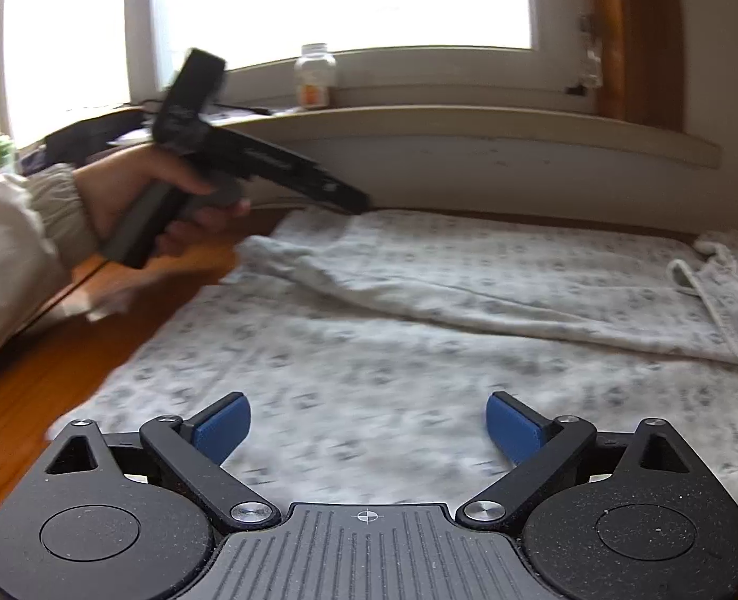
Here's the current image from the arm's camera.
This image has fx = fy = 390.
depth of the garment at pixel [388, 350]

20.3 centimetres.

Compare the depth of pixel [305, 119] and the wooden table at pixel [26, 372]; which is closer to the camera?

The wooden table at pixel [26, 372].

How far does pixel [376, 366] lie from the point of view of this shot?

19.6 centimetres.

